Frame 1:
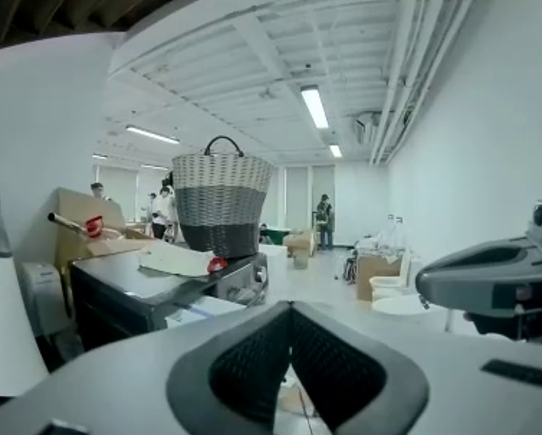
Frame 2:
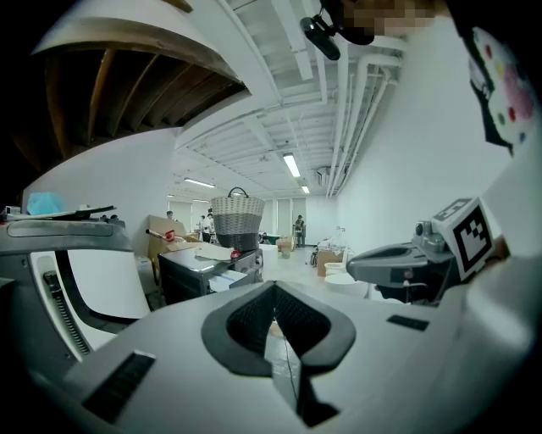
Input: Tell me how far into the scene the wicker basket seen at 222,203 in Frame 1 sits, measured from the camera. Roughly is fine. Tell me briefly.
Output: Looks like 0.8m.
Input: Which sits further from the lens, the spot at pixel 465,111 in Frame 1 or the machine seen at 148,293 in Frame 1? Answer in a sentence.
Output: The spot at pixel 465,111 in Frame 1, it's more distant.
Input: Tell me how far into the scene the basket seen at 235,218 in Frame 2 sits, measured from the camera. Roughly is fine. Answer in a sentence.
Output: I'd say 0.9m.
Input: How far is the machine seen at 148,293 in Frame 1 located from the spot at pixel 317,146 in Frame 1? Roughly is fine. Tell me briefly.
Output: Estimated: 4.3m.
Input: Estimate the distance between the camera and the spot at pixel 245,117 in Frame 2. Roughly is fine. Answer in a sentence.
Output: The camera is 1.3m from the spot at pixel 245,117 in Frame 2.
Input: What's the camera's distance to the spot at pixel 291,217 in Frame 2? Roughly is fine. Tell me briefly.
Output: About 4.7m from the camera.
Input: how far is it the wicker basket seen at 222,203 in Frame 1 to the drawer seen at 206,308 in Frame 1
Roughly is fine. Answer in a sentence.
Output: They're about 0.4m apart.
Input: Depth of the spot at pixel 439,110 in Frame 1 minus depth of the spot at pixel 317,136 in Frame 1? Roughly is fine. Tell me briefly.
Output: Just about -2.0m.
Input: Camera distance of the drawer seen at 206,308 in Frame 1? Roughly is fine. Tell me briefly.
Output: Around 0.5m.
